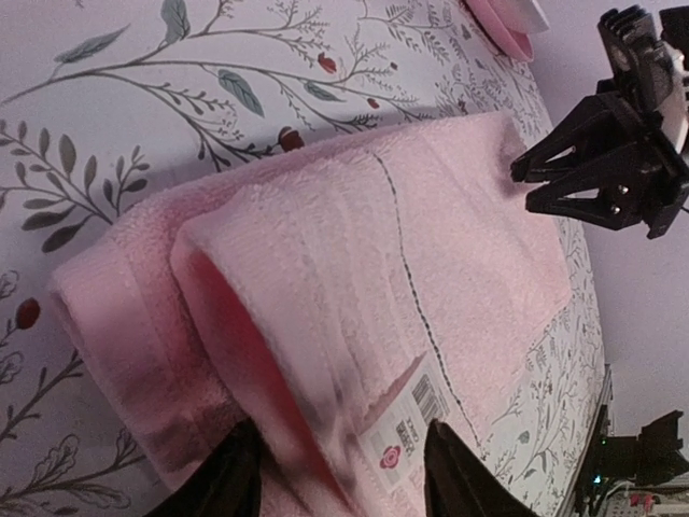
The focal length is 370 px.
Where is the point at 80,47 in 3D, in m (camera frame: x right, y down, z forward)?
(-0.081, -0.063, 0.081)

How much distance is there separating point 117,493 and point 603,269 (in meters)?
0.67

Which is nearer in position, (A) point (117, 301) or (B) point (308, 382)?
(A) point (117, 301)

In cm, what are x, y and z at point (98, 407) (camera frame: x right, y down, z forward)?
(-6.1, 3.9, 7.2)

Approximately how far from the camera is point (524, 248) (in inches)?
8.63

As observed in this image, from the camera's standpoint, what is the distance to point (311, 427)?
8.8 centimetres

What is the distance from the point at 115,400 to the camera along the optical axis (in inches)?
2.57

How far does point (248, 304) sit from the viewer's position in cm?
7.8

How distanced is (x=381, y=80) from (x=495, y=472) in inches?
9.61

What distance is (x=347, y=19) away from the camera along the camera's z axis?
17.5 cm

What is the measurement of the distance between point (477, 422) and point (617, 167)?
16.1 cm

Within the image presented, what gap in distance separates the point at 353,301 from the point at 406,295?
0.03 metres

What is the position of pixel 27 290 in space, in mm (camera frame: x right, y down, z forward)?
(-76, 9, 66)

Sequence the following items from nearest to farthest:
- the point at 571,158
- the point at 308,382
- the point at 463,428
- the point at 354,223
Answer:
the point at 308,382 < the point at 354,223 < the point at 463,428 < the point at 571,158

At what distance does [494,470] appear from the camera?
19.0 centimetres

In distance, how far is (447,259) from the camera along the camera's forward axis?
15.4 centimetres

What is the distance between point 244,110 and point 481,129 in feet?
0.49

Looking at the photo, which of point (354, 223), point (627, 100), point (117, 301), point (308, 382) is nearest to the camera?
point (117, 301)

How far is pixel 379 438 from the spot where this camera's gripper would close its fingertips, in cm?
1.9

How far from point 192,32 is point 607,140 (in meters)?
0.24

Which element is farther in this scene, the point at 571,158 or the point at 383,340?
the point at 571,158

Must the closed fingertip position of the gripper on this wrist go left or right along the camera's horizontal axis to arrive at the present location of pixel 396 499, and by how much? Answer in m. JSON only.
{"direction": "right", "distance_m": 0.019}

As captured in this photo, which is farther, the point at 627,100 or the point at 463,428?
the point at 627,100

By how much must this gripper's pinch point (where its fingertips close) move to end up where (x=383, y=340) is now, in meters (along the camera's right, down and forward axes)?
(0.013, -0.023, 0.023)

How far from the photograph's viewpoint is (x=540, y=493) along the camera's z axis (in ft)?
0.80

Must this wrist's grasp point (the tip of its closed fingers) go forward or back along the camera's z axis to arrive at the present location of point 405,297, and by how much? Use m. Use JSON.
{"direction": "forward", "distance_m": 0.036}

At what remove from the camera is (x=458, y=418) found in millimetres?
142
